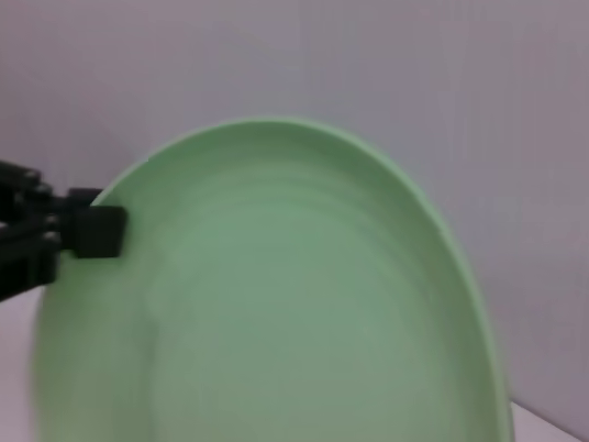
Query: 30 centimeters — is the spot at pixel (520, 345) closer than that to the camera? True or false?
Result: false
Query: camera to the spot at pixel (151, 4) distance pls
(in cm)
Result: Its depth is about 53.8 centimeters.
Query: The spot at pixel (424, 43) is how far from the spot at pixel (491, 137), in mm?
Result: It's about 65 millimeters.
